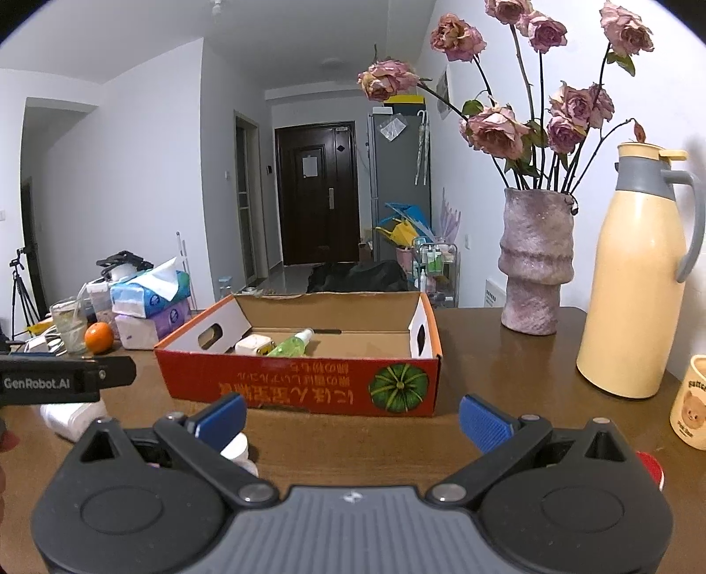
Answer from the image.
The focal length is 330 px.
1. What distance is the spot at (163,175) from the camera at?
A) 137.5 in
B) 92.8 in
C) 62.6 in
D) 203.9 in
B
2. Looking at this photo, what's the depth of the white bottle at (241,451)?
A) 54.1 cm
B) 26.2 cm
B
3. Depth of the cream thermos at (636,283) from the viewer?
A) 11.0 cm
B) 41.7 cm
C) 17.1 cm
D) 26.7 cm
D
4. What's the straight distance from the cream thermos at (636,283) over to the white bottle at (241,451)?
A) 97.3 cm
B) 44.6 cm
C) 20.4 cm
B
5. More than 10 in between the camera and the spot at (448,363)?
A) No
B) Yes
B
